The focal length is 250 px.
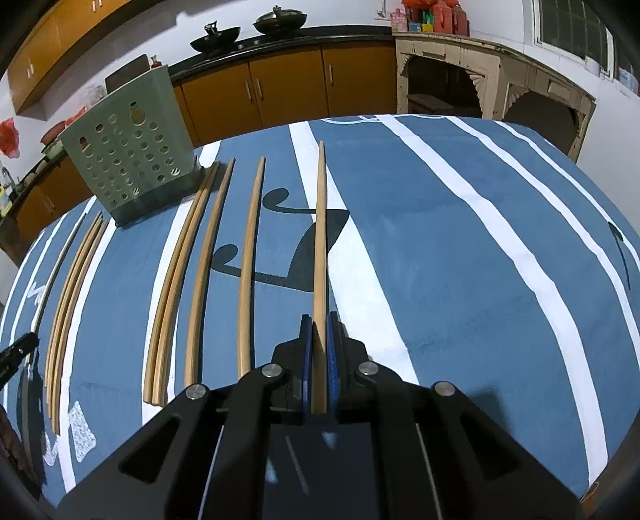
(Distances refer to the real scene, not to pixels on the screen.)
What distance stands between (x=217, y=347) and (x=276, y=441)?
0.063 m

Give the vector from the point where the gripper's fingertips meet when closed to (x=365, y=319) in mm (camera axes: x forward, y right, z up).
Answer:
(3, 24, 4)

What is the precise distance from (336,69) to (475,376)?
4.664 ft

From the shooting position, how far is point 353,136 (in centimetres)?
28.3

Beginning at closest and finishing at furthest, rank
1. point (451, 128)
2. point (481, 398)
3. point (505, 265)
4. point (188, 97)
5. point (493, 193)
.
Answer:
point (481, 398) < point (505, 265) < point (493, 193) < point (451, 128) < point (188, 97)

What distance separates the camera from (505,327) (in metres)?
0.114

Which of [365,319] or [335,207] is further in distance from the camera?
[335,207]

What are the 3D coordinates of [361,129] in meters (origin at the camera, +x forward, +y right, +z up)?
(0.298, 0.056, 0.177)

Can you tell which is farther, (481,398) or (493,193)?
(493,193)

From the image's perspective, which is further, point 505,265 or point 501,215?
point 501,215

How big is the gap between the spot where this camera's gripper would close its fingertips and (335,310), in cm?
1.4

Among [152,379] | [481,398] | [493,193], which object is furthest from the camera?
[493,193]

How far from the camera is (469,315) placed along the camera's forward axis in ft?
0.405

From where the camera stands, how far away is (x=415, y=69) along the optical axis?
0.982m

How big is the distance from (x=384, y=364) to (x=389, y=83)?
4.921 feet

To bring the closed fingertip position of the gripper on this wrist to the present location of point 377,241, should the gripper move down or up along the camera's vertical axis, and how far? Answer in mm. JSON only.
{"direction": "up", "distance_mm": 49}

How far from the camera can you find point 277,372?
0.072 meters

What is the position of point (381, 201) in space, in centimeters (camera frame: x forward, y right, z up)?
(19.4, 5.1, 4.7)

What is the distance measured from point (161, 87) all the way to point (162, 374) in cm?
23.2

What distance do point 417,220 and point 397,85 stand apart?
4.415 feet

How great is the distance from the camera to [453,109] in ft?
2.790

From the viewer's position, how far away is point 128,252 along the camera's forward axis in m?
0.193

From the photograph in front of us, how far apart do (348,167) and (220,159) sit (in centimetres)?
16.8

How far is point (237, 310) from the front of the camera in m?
0.143

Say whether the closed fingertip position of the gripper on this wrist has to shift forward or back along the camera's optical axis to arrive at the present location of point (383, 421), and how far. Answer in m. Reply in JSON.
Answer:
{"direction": "back", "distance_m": 0.078}

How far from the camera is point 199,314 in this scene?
0.465ft

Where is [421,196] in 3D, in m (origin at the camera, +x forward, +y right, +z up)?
(0.195, 0.087, 0.055)
